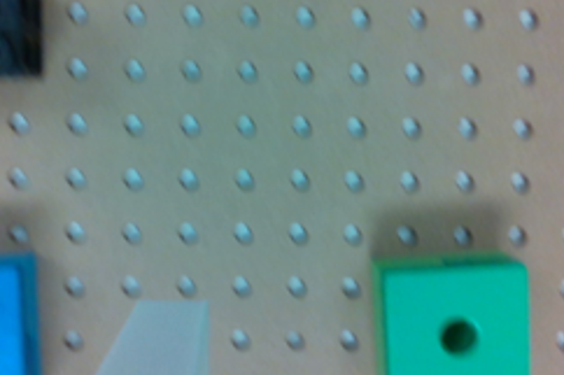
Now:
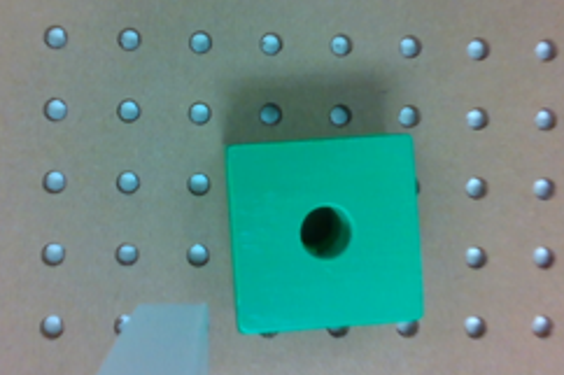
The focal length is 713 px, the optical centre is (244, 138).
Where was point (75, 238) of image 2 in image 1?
[257, 329]
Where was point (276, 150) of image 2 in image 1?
[422, 281]
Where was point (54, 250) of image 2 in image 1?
[240, 336]
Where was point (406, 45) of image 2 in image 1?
[517, 181]
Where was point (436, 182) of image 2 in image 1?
[537, 287]
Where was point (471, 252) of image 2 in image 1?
[562, 340]
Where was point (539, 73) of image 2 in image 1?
out of view
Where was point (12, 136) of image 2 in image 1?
[212, 253]
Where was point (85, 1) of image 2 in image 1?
[266, 151]
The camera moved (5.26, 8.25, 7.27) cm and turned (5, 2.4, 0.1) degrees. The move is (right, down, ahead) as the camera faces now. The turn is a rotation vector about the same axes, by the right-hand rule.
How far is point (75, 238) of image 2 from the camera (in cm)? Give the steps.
In image 1: (257, 329)
Lens distortion: small
Corrected for the turn = (257, 329) rotated by (-5, -2.4, -0.1) degrees = (227, 397)
Shift in y = 397 - 238 = 159 px
Pixels from centre = 397 - 138 = 259 px
Depth = (focal length * move down - pixels from centre * move ahead) / shift = (713 * 8.25 - 259 * 7.27) / 159 = (5882.25 - 1882.93) / 159 = 3999.32 / 159 = 25.2 cm
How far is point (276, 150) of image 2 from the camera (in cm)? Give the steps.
In image 1: (422, 281)
Lens distortion: small
Corrected for the turn = (422, 281) rotated by (-5, -2.4, -0.1) degrees = (394, 345)
Shift in y = 345 - 150 = 195 px
Pixels from centre = 345 - 138 = 207 px
Depth = (focal length * move down - pixels from centre * move ahead) / shift = (713 * 8.25 - 207 * 7.27) / 195 = (5882.25 - 1504.89) / 195 = 4377.36 / 195 = 22.4 cm
